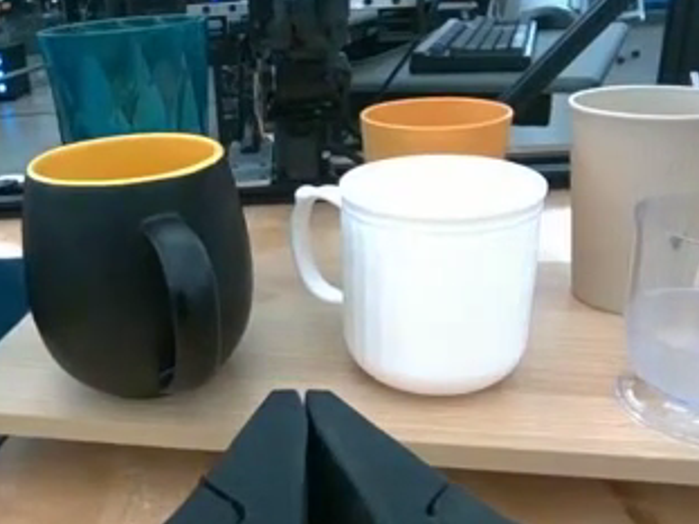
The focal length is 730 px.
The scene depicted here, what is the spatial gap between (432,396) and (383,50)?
3.345 ft

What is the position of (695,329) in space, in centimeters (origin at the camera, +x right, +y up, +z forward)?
(13.1, -2.7, 30.0)

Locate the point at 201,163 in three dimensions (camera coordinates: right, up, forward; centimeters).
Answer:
(-6.3, 4.1, 30.1)

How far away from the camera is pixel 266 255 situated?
0.611 metres

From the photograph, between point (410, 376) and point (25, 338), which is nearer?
point (410, 376)

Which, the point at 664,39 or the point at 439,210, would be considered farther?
the point at 664,39

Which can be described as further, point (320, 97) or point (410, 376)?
point (320, 97)

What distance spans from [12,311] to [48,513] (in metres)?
0.202

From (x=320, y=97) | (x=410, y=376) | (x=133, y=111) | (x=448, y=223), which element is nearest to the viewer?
(x=448, y=223)

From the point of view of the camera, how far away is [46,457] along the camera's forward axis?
36.0cm

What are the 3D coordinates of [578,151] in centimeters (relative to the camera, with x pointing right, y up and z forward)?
(11.3, 5.5, 39.3)

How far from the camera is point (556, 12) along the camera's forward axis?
149.7cm

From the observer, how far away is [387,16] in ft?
4.151

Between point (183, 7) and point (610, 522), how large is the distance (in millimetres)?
1001

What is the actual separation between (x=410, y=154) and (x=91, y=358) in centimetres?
18.7

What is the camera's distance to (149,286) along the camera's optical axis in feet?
0.930

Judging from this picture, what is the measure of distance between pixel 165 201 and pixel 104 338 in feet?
0.212

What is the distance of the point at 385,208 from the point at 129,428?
5.88 inches

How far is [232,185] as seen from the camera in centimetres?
32.2

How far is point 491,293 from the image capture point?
30.8 centimetres

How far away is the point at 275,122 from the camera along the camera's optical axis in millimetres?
731

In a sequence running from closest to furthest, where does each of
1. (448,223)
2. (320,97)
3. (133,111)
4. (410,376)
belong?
(448,223) < (410,376) < (133,111) < (320,97)

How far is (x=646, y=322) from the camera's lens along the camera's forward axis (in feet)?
1.044
